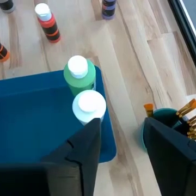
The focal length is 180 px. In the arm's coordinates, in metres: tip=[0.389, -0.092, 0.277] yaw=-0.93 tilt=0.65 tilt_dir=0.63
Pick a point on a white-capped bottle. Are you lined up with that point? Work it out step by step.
White-capped bottle: pixel (89, 106)
Where the gripper would land, going straight down: (114, 142)
Gap right in the picture ≈ -0.035 m
Gap up in the picture ≈ 0.041 m
Picture right, in the arm's axes = (cos(yaw), sin(yaw)) = (cos(-0.93), sin(-0.93)) = (0.598, -0.802)
Picture up, in the arm's axes = (-sin(yaw), cos(yaw)) = (0.802, 0.598)
Move = gap right × picture right + gap up × picture up = -0.035 × (0.598, -0.802) + 0.041 × (0.802, 0.598) = (0.012, 0.053) m
Goal = tip + move = (0.389, -0.092) + (0.012, 0.053) = (0.401, -0.039) m
Length of the move = √(0.012² + 0.053²) = 0.054 m
Lined up (within 0.02 m)? 0.054 ≥ 0.02, so no
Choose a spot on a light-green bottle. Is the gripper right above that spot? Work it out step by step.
Light-green bottle: pixel (80, 73)
Where the gripper would land, going straight down: (114, 142)
Gap right in the picture ≈ -0.051 m
Gap up in the picture ≈ 0.088 m
Picture right, in the arm's axes = (cos(yaw), sin(yaw)) = (cos(-0.93), sin(-0.93)) = (0.598, -0.802)
Picture up, in the arm's axes = (-sin(yaw), cos(yaw)) = (0.802, 0.598)
Move = gap right × picture right + gap up × picture up = -0.051 × (0.598, -0.802) + 0.088 × (0.802, 0.598) = (0.040, 0.094) m
Goal = tip + move = (0.389, -0.092) + (0.040, 0.094) = (0.429, 0.002) m
Length of the move = √(0.040² + 0.094²) = 0.102 m
Lined up (within 0.02 m)? 0.102 ≥ 0.02, so no
